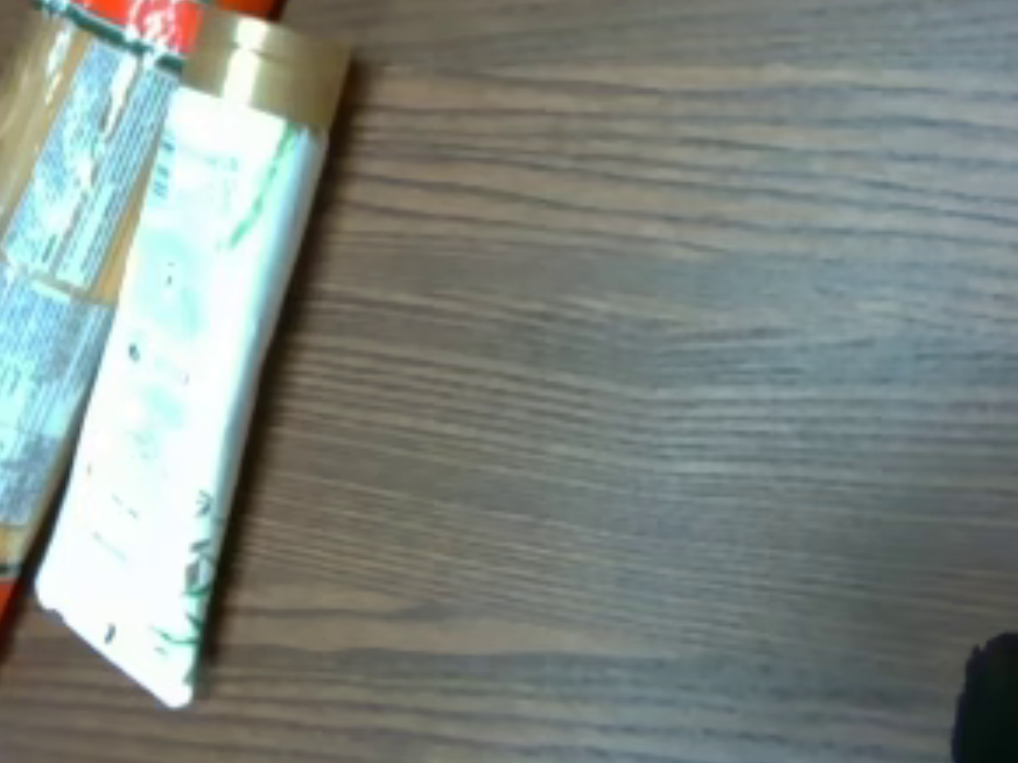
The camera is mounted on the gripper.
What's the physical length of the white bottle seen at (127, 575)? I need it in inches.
Around 8.3 in long.

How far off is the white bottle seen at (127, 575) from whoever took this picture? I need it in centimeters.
The white bottle seen at (127, 575) sits about 36.2 cm away.

